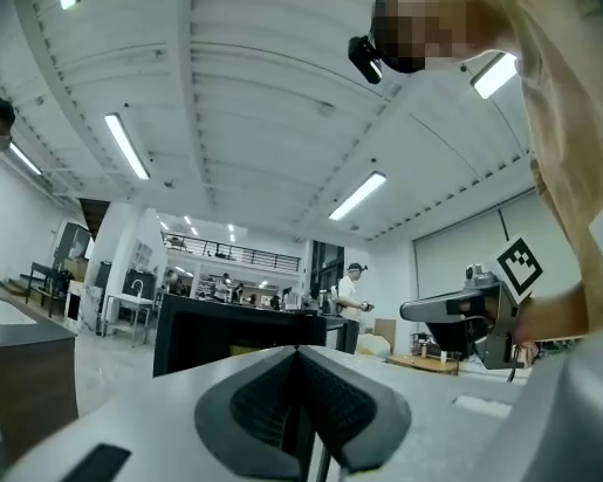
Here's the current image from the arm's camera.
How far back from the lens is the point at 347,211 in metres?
About 2.62 m.
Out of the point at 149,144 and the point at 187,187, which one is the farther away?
The point at 187,187.
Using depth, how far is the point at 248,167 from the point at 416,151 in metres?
About 2.21 m.
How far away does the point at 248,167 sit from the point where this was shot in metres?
About 2.41 m.
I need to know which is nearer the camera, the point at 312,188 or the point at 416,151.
The point at 416,151.
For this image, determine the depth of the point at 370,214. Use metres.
About 3.29 m.
